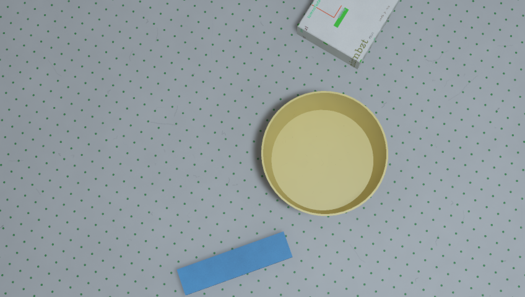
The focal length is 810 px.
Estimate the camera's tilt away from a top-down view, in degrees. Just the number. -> 10
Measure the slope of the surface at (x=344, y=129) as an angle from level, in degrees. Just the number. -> 0
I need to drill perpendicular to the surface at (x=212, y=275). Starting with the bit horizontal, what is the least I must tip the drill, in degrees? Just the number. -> 90
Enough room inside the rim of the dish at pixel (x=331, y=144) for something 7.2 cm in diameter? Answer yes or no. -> yes
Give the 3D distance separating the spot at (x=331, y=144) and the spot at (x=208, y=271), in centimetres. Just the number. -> 16.2
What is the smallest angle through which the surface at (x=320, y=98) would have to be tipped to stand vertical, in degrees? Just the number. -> 9
